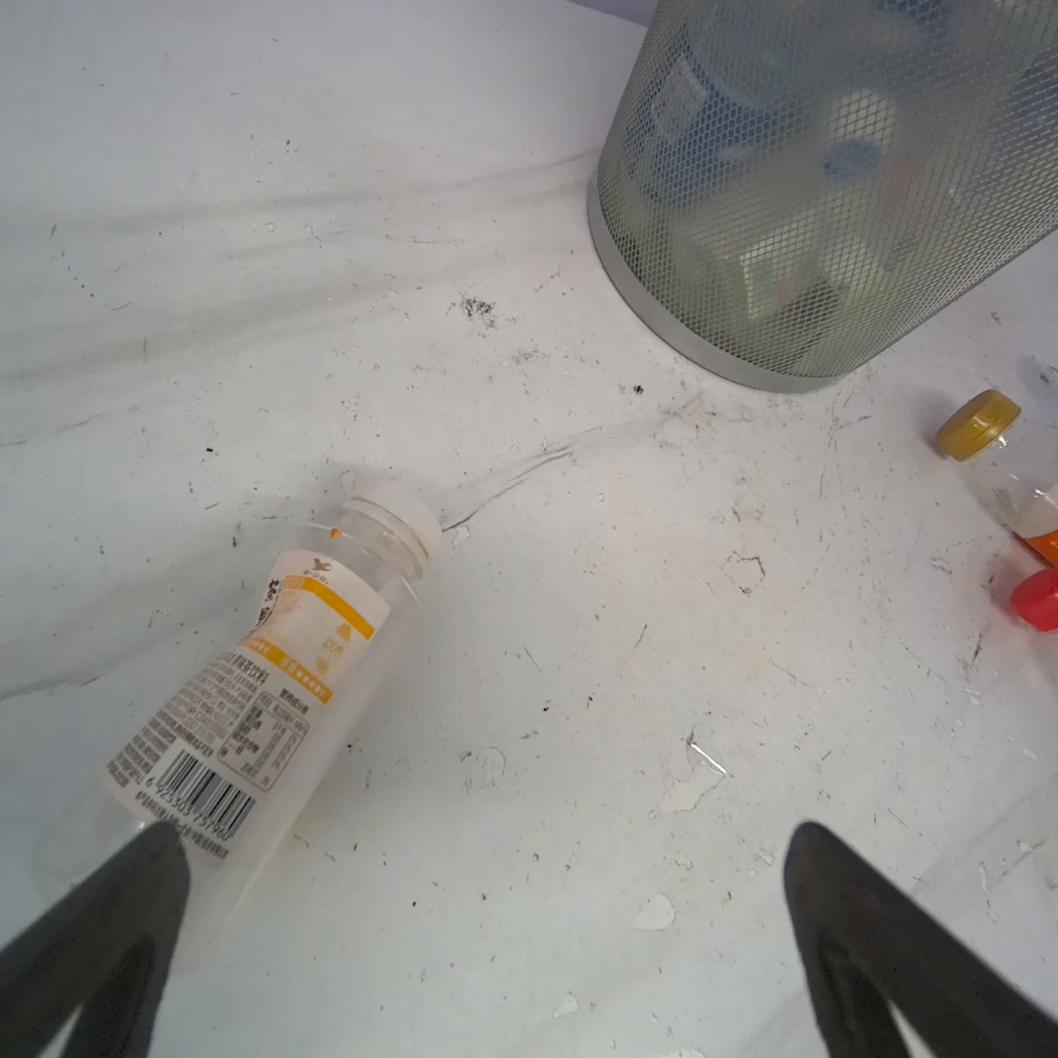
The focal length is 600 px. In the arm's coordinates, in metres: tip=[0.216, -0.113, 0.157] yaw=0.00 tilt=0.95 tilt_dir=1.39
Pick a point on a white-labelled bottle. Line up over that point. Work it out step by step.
White-labelled bottle: at (221, 769)
Spot straight below the gripper: (388, 852)
Error right in the image ~ -0.054 m
Error up in the image ~ 0.020 m
Image right, in the arm's axes = (cos(yaw), sin(yaw)) = (cos(0.00), sin(0.00)) = (1.000, 0.000)
Image up, in the arm's axes = (-sin(yaw), cos(yaw)) = (0.000, 1.000)
Move = error right * image right + error up * image up = -0.054 * (1.000, 0.000) + 0.020 * (0.000, 1.000) = (-0.054, 0.020) m
New position = tip + move = (0.216, -0.113) + (-0.054, 0.020) = (0.162, -0.093) m
Length of the move = sqrt((-0.054)**2 + 0.020**2) = 0.058 m
Lined up before the move (within 0.02 m)? 0.058 >= 0.02, so no
